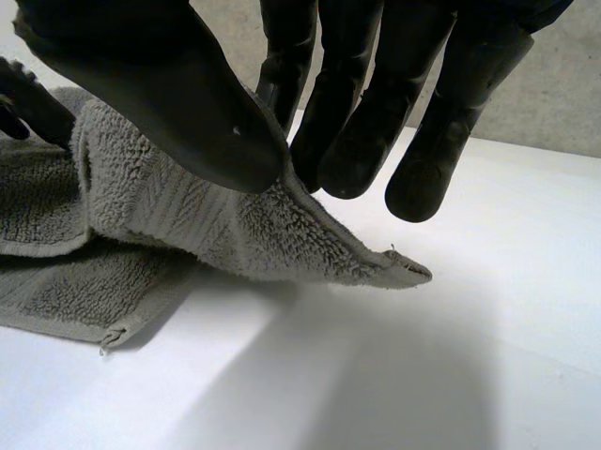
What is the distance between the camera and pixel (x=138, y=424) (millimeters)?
Somewhere near 127 mm.

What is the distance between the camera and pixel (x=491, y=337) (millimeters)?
Somewhere near 173 mm.

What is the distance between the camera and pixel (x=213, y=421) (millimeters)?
Somewhere near 130 mm.

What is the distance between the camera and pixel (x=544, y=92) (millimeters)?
Somewhere near 569 mm.

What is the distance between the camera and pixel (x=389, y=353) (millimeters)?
Somewhere near 161 mm.

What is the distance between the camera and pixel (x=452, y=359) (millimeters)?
Somewhere near 160 mm.

